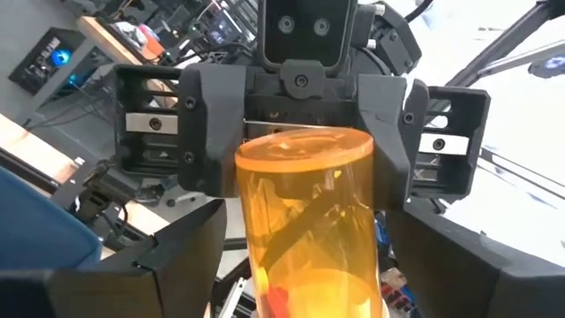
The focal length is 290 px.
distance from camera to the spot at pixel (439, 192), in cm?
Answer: 15.1
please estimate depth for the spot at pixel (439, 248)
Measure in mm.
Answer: 76
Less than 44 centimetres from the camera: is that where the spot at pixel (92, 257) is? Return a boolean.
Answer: true
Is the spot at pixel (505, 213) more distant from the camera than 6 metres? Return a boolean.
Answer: false
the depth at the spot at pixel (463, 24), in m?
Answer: 2.923
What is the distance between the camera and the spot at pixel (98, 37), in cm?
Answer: 143.4
